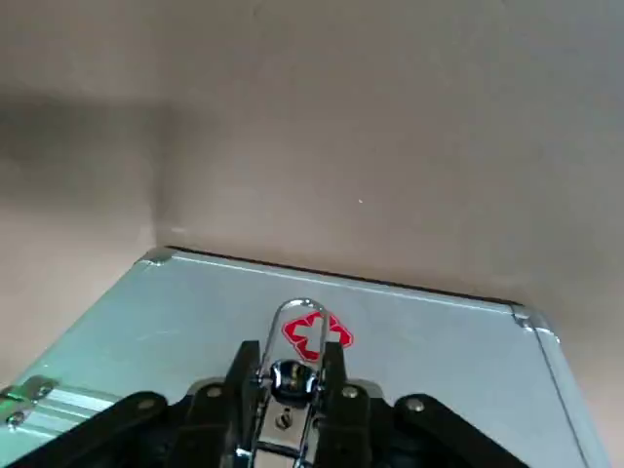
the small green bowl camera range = can't see any small green bowl
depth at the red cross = 18.4 cm
